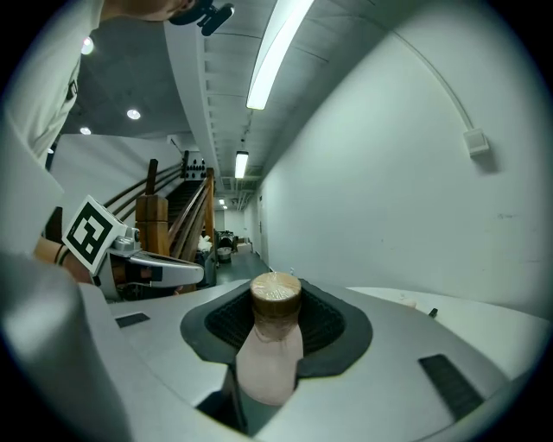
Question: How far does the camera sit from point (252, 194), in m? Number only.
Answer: 4.49

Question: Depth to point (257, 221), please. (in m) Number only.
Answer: 4.25

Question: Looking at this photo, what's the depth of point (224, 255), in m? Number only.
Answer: 3.52

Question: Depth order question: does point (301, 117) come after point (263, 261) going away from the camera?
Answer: No

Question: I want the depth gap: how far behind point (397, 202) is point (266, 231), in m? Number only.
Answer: 2.62

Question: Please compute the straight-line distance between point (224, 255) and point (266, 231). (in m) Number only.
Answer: 1.50

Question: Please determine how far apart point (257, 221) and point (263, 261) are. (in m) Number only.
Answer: 1.29

